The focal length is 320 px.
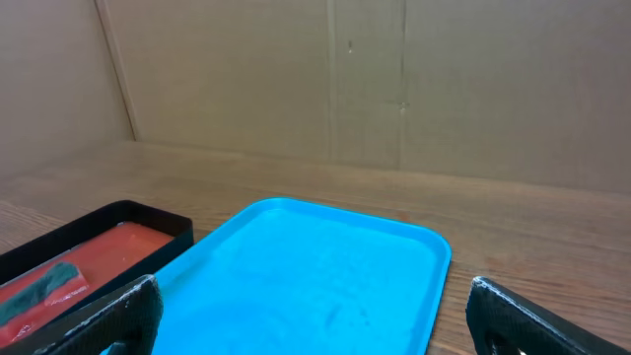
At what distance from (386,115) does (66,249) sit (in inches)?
21.68

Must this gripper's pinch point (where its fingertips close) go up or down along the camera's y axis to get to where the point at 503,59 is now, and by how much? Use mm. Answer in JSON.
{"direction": "up", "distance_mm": 209}

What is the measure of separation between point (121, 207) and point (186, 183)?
0.151m

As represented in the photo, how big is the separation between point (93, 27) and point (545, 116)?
1069 mm

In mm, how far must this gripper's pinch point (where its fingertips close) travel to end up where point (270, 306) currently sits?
260

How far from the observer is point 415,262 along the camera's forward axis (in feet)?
1.218

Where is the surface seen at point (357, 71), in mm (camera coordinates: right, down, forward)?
(81, -191, 582)

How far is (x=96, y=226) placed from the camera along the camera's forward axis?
1.584 feet

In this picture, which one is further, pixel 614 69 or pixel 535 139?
pixel 535 139

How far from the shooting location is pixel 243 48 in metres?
0.676

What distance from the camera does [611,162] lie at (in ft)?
1.512

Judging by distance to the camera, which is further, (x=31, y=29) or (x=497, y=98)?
(x=31, y=29)

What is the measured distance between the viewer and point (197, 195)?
1.934 ft

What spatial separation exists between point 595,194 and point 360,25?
451mm

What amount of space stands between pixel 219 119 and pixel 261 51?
0.213 m

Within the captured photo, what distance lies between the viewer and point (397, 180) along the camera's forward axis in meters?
0.571

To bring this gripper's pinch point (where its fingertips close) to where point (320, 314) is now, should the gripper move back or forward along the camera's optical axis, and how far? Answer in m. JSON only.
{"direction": "forward", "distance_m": 0.221}

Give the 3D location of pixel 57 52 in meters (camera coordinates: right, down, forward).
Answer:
(-0.650, -0.315, 0.807)

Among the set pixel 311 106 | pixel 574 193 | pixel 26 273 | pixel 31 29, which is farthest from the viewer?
pixel 31 29

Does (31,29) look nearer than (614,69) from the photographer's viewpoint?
No

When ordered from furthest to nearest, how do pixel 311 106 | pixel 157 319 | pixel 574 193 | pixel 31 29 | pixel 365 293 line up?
pixel 31 29 → pixel 311 106 → pixel 574 193 → pixel 365 293 → pixel 157 319

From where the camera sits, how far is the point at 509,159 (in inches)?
20.55

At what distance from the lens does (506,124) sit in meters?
0.504

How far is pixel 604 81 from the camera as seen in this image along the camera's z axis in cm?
43.1

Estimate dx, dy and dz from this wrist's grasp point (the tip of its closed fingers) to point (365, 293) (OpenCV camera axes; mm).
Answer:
(55, 88, 241)

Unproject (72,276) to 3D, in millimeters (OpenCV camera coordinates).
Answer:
(-284, 119, 375)

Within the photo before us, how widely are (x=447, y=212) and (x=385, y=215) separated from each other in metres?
0.088
